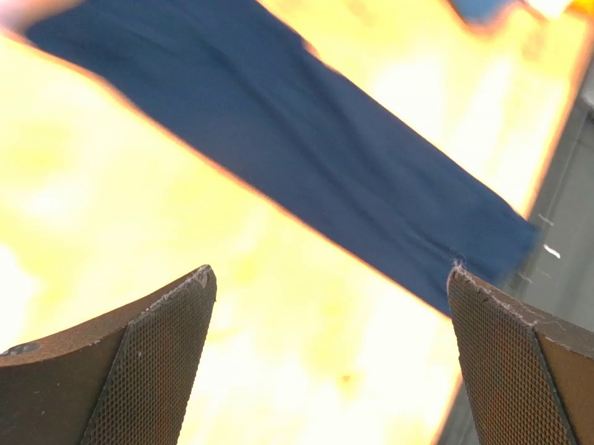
[INFO] the spot at pixel (570, 409) z distance from camera: 68 millimetres
[INFO] the spot at pixel (258, 146) z distance from camera: 486 millimetres
[INFO] the spot at pixel (377, 178) z distance from camera: 470 millimetres
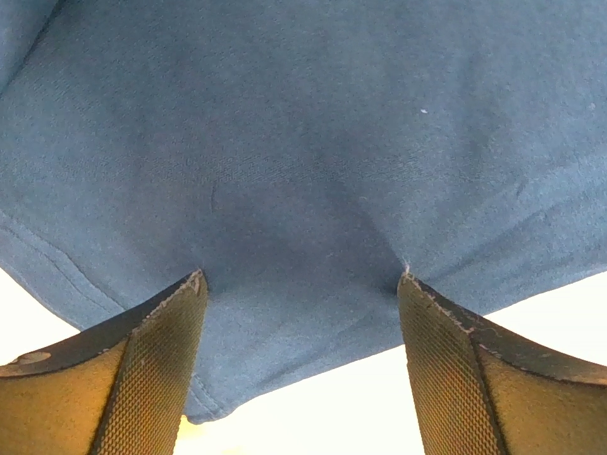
[INFO] the spot at pixel (561, 320) z distance from camera: 161 millimetres
[INFO] the spot at pixel (451, 315) z distance from camera: 102 millimetres
[INFO] the spot at pixel (279, 87) z distance from camera: 114 millimetres
